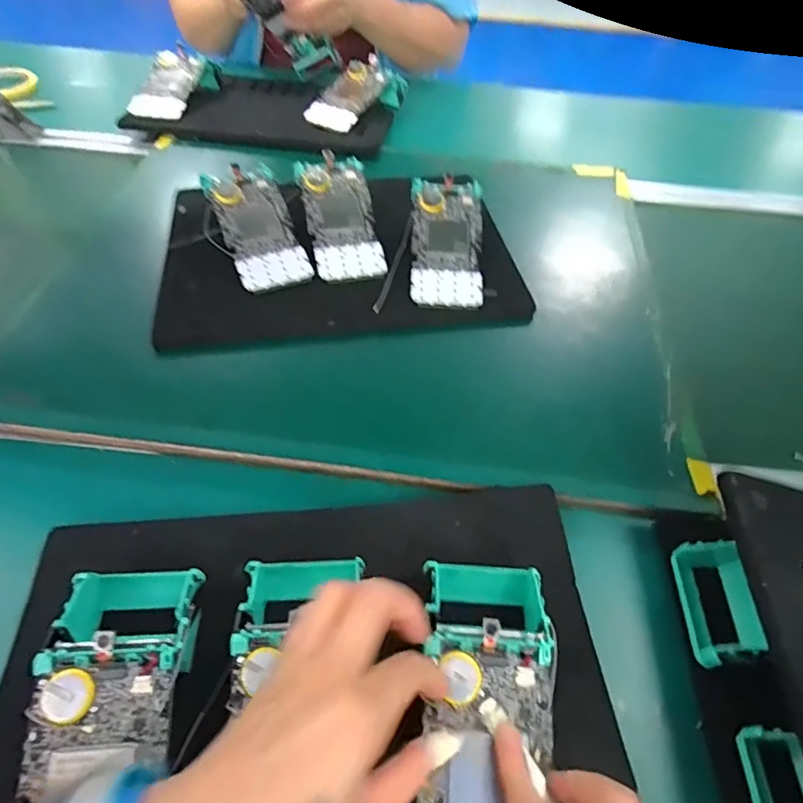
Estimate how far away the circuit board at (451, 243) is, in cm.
51.2
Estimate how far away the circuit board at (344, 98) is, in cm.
74.0
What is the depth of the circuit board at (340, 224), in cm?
53.1
